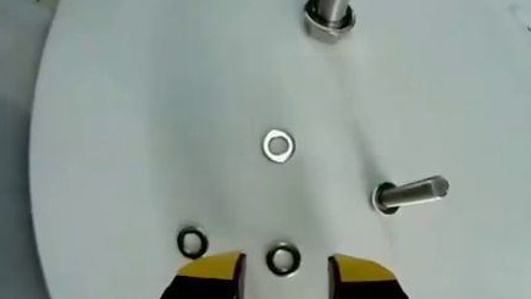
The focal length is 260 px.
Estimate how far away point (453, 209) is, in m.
0.14
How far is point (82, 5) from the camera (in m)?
0.19
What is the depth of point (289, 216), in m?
0.14
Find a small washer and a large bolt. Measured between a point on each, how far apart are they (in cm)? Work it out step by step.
Small washer: pixel (275, 133), depth ≈ 15.1 cm
Large bolt: pixel (330, 17), depth ≈ 15.3 cm
Difference across the image ≈ 8.5 cm
Depth difference = 15.3 - 15.1 = 0.2 cm
Distance = sqrt(difference across the image^2 + depth difference^2) = sqrt(8.5^2 + 0.2^2) = 8.5 cm
